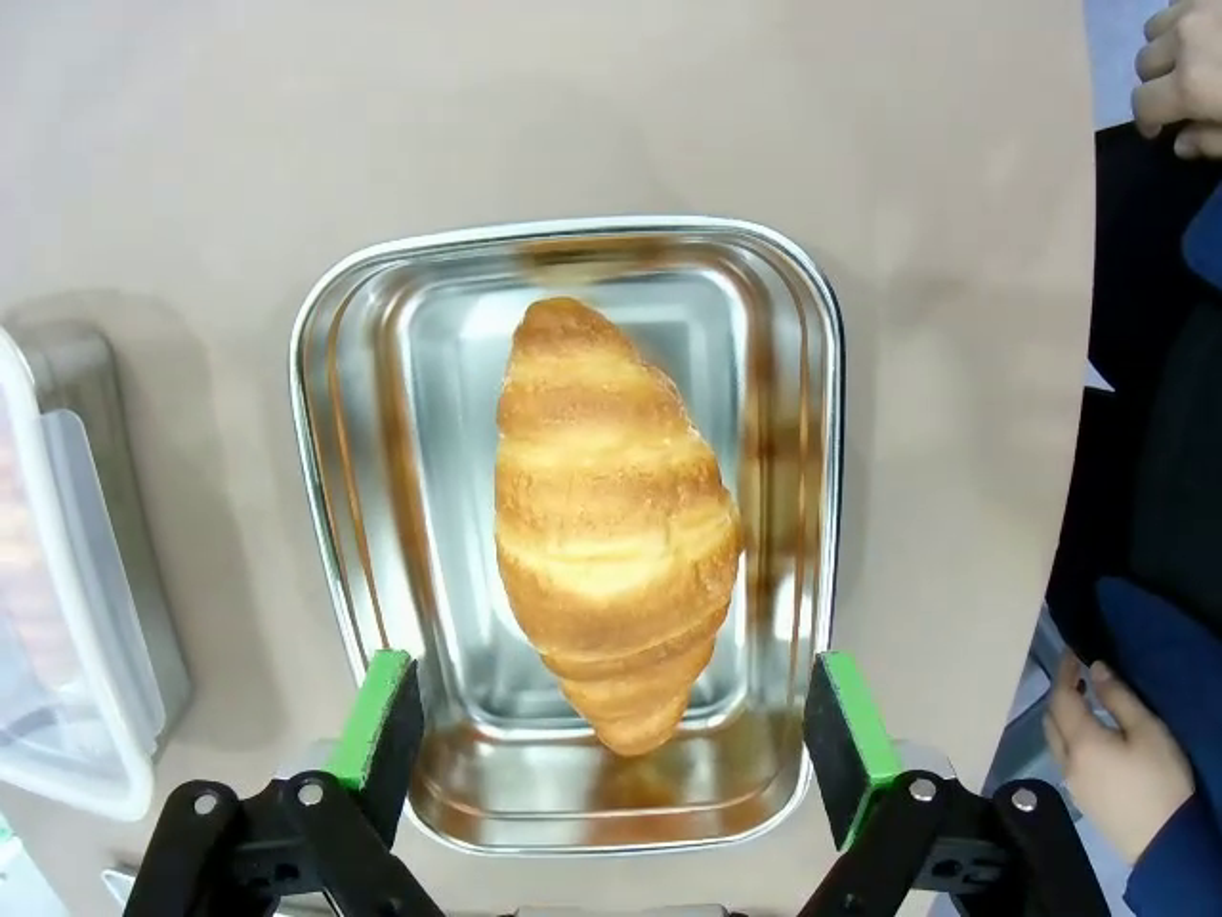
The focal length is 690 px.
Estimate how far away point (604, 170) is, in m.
0.185
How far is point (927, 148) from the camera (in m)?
0.180
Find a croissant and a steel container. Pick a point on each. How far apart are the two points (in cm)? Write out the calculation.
Croissant: pixel (615, 518), depth ≈ 16.9 cm
Steel container: pixel (781, 308), depth ≈ 16.7 cm
Offset in the image plane ≈ 6.7 cm
Depth offset = 16.9 - 16.7 = 0.2 cm
Total distance = √(offset in the image plane² + depth offset²) = √(6.7² + 0.2²) = 6.7 cm
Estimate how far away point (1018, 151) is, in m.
0.178
